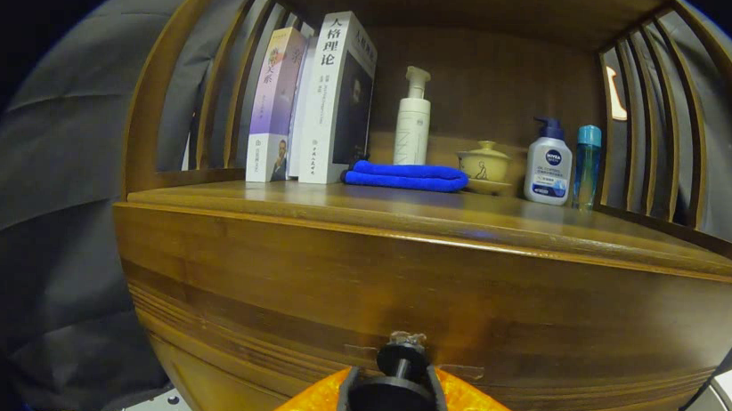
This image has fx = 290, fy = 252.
how far away is the surface at (378,239) from the camera in this shot
The camera is 0.131 m from the surface at (378,239).
depth from camera for the surface at (444,342)
It's roughly 0.126 m from the lens.
The surface at (169,152) — depth?
About 0.727 m.
Which would the camera see as farther away: the surface at (402,179) or the surface at (326,334)?
The surface at (402,179) is further.
Tell me the distance from the viewpoint to the surface at (294,199).
About 0.167 m.
